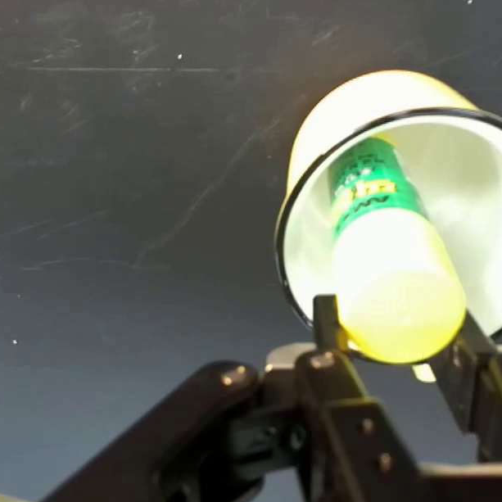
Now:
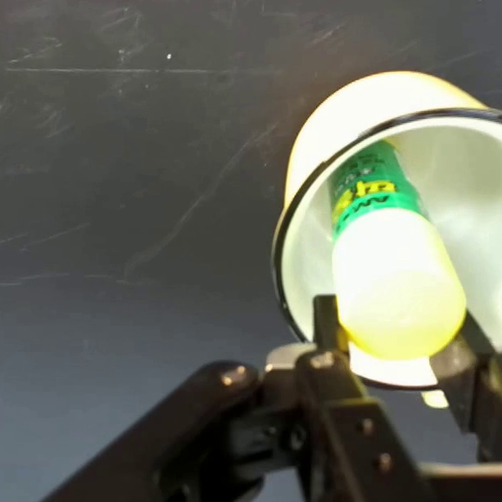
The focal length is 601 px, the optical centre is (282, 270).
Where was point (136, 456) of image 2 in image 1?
on the gripper
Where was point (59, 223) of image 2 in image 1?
[77, 211]
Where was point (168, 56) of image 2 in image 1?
[179, 56]
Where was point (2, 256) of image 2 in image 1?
[23, 242]
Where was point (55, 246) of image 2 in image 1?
[73, 233]
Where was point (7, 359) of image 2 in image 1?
[27, 339]
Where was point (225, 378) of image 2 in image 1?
on the gripper
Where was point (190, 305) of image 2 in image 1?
[198, 288]
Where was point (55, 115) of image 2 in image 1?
[74, 110]
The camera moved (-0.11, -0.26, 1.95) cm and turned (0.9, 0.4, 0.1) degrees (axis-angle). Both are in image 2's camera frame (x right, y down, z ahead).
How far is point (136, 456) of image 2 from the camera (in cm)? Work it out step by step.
Match in image 1: it moves with the camera, so can't triangulate
Depth by eye ~ 9.7 cm
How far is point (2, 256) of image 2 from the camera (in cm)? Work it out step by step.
Match in image 1: (23, 242)
Lens distortion: small
With the camera's turn undone = (23, 242) rotated by (-0.9, -0.4, -0.1) degrees = (18, 252)
Shift in x = 18 - 2 = 16 px
Pixels from centre = 18 - 282 = -264 px
Depth = (focal length * move right - pixels from centre * move ahead) / shift = (601 * (-0.11) - (-264) * 1.95) / 16 = (-66.11 - (-514.8)) / 16 = 448.69 / 16 = 28.0 cm
